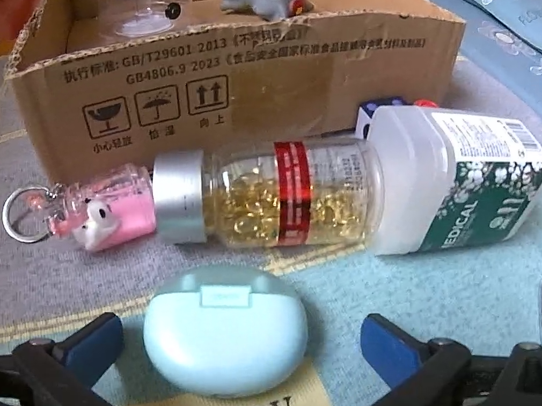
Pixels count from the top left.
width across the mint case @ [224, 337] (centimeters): 5.8
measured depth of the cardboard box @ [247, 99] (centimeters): 18.8
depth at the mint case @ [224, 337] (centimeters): 13.1
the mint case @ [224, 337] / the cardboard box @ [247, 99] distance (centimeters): 11.4
